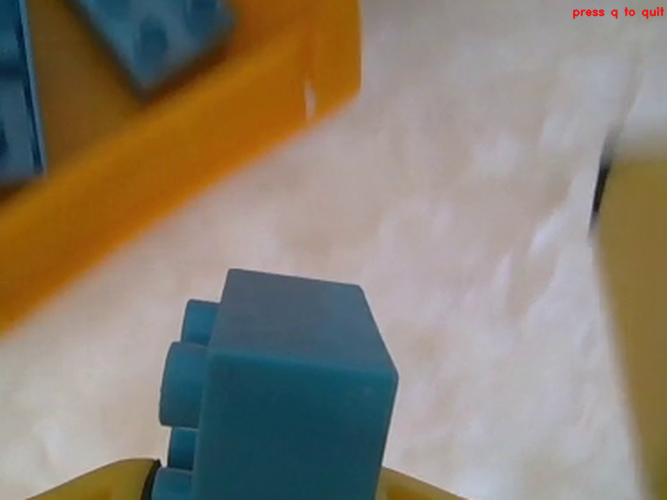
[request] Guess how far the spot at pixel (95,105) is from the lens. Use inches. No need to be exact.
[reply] 7
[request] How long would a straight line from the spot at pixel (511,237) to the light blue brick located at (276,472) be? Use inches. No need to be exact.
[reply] 7
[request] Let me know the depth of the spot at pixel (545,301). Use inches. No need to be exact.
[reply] 9
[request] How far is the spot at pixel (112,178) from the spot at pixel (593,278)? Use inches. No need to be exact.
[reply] 6
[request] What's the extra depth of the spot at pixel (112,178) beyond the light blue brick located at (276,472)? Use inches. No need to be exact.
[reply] 3
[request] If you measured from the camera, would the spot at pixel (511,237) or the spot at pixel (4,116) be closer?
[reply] spot at pixel (4,116)
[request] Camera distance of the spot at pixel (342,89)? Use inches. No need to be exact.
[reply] 7
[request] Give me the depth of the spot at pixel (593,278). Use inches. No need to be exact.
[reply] 9
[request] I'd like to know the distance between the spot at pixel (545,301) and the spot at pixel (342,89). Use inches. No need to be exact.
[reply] 4
